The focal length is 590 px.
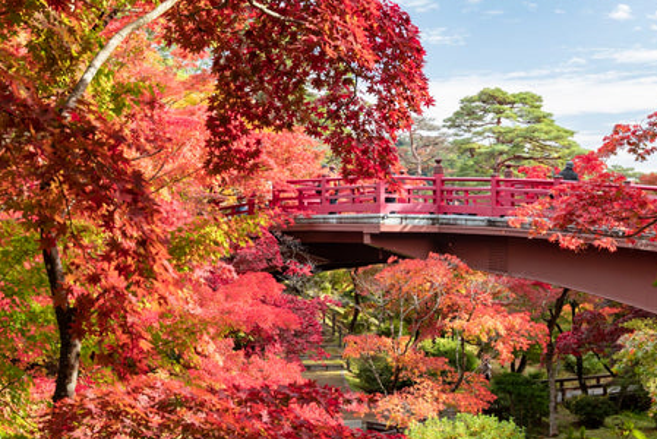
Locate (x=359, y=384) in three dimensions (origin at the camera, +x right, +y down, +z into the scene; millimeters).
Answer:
(1005, 5356, 19319)

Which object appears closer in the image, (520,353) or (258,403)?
(258,403)

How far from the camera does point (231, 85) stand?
5.11 metres

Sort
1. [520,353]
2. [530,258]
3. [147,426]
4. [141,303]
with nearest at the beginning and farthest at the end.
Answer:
[147,426], [141,303], [530,258], [520,353]

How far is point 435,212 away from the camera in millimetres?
14916

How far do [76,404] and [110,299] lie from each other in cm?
71

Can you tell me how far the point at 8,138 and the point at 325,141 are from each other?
250cm

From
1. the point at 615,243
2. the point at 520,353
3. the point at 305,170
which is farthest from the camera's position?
the point at 520,353

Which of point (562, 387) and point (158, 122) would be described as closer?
point (158, 122)

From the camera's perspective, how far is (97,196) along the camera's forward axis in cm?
277

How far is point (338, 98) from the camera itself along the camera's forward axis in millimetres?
4487

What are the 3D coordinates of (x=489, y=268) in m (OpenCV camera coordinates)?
(3.81, 1.16, 13.92)

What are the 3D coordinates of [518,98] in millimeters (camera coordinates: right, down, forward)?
(10143, -6443, 31014)

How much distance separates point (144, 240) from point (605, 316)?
62.7 ft

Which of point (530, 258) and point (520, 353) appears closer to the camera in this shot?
point (530, 258)

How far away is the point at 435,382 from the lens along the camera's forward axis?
13.7 meters

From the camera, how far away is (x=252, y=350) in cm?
1418

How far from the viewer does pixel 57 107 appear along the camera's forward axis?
355cm

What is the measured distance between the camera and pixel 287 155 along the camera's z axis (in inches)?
585

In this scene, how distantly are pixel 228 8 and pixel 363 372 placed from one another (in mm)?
15726

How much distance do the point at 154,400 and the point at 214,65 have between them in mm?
2708

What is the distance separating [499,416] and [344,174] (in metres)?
15.7

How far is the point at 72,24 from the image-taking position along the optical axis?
4964mm
